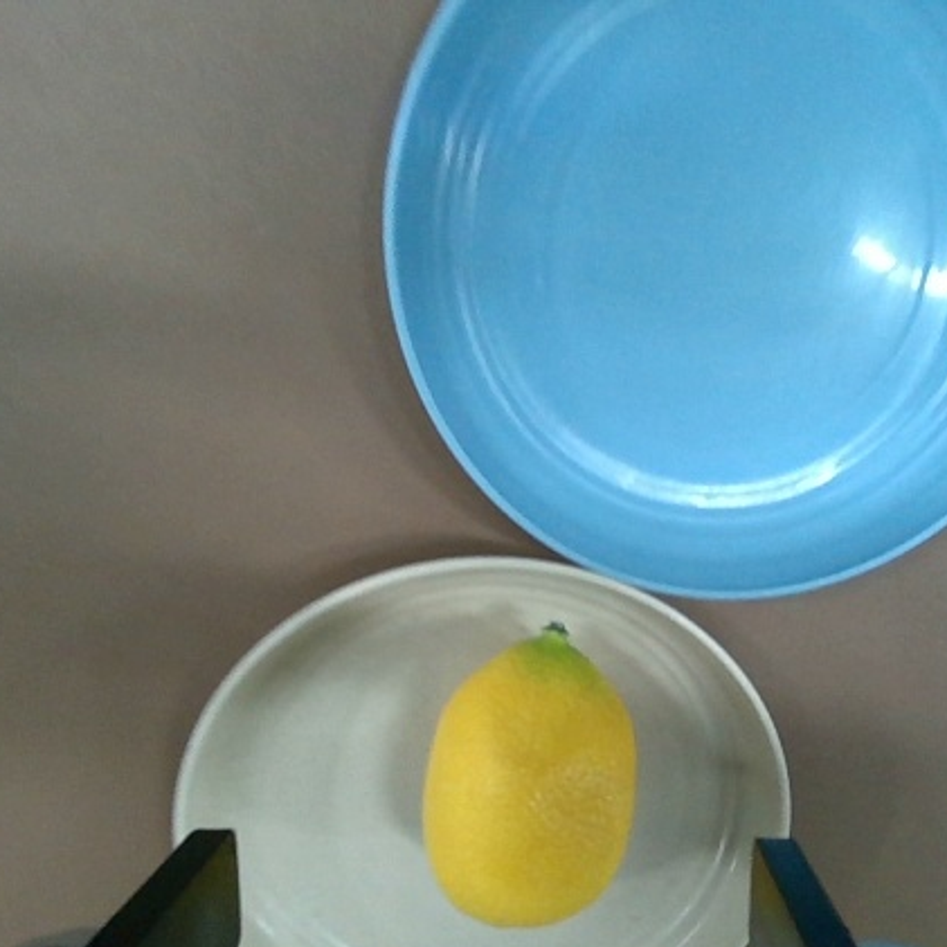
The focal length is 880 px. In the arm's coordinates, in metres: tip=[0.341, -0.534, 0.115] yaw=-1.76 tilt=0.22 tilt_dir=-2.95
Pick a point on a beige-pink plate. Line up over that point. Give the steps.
Beige-pink plate: at (307, 754)
Spot straight below the gripper: (488, 685)
Gap right in the image ≈ -0.060 m
Gap up in the image ≈ -0.037 m
Image right, in the arm's axes = (cos(yaw), sin(yaw)) = (cos(-1.76), sin(-1.76)) = (-0.188, -0.982)
Image up, in the arm's axes = (-sin(yaw), cos(yaw)) = (0.982, -0.188)
Move = gap right × image right + gap up × image up = -0.060 × (-0.188, -0.982) + (-0.037) × (0.982, -0.188) = (-0.025, 0.066) m
Goal = tip + move = (0.341, -0.534) + (-0.025, 0.066) = (0.316, -0.468) m
Distance to move = √((-0.025)² + 0.066²) = 0.071 m
Lined up before moving (within 0.02 m)? 0.071 ≥ 0.02, so no
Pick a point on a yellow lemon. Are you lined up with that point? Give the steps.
Yellow lemon: at (529, 779)
Spot straight below the gripper: (488, 685)
Gap right in the image ≈ 0.010 m
Gap up in the image ≈ -0.019 m
Image right, in the arm's axes = (cos(yaw), sin(yaw)) = (cos(-1.76), sin(-1.76)) = (-0.188, -0.982)
Image up, in the arm's axes = (-sin(yaw), cos(yaw)) = (0.982, -0.188)
Move = gap right × image right + gap up × image up = 0.010 × (-0.188, -0.982) + (-0.019) × (0.982, -0.188) = (-0.021, -0.006) m
Goal = tip + move = (0.341, -0.534) + (-0.021, -0.006) = (0.320, -0.540) m
Distance to move = √((-0.021)² + (-0.006)²) = 0.022 m
Lined up (within 0.02 m)? 0.022 ≥ 0.02, so no
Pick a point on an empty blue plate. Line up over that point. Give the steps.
Empty blue plate: at (756, 273)
Spot straight below the gripper: (488, 685)
Gap right in the image ≈ 0.082 m
Gap up in the image ≈ 0.109 m
Image right, in the arm's axes = (cos(yaw), sin(yaw)) = (cos(-1.76), sin(-1.76)) = (-0.188, -0.982)
Image up, in the arm's axes = (-sin(yaw), cos(yaw)) = (0.982, -0.188)
Move = gap right × image right + gap up × image up = 0.082 × (-0.188, -0.982) + 0.109 × (0.982, -0.188) = (0.092, -0.101) m
Goal = tip + move = (0.341, -0.534) + (0.092, -0.101) = (0.433, -0.635) m
Distance to move = √(0.092² + (-0.101)²) = 0.137 m
Lined up before moving (within 0.02 m)? 0.137 ≥ 0.02, so no
